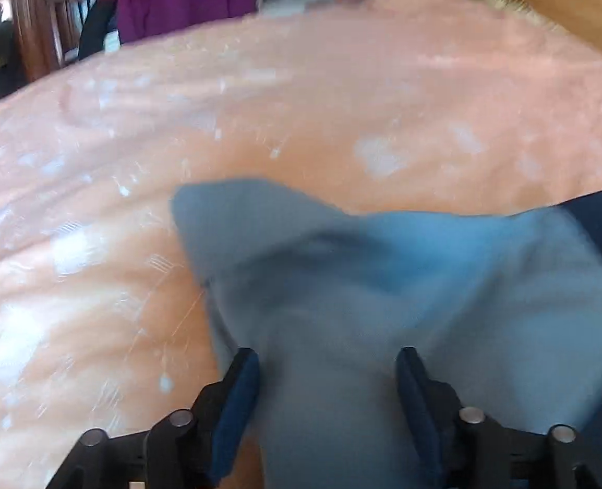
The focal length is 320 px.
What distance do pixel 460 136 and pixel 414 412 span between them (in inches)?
8.51

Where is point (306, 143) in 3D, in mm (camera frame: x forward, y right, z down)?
(201, 3, -66)

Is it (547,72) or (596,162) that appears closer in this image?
(596,162)

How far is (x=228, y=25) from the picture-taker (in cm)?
57.0

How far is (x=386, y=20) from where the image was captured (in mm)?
596

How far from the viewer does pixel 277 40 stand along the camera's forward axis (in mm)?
440

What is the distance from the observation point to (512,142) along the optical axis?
225 millimetres

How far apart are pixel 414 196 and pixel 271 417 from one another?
0.135m

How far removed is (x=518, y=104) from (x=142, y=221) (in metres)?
0.384

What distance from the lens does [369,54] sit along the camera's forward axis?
0.372m

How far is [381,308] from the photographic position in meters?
0.122

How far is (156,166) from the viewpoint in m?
0.190

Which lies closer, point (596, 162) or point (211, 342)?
point (211, 342)

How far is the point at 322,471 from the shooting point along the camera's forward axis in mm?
80

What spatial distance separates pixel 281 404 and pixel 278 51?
42.9cm

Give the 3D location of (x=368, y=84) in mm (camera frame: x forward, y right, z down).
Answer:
(287, 62, -161)

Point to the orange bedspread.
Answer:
[73, 241]

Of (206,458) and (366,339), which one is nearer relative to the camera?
(206,458)
